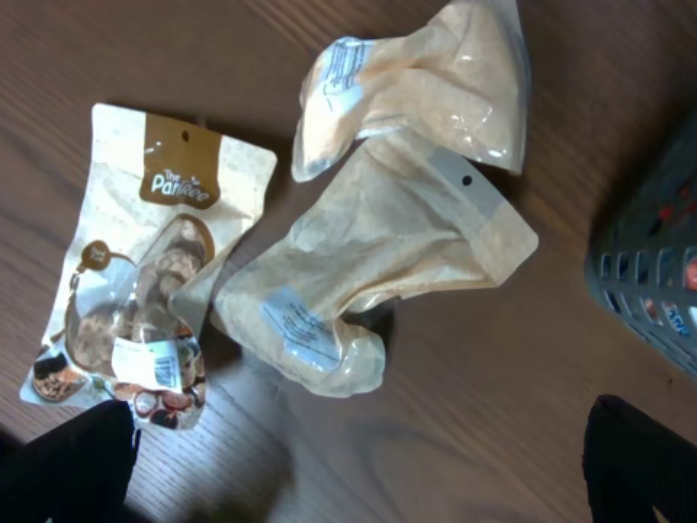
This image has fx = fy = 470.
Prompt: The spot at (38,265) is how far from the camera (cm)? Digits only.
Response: 36

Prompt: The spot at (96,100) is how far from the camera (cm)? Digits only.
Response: 36

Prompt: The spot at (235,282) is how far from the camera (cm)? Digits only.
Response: 36

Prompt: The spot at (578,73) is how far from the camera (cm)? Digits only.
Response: 38

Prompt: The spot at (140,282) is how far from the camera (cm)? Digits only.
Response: 33

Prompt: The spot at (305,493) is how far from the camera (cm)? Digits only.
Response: 38

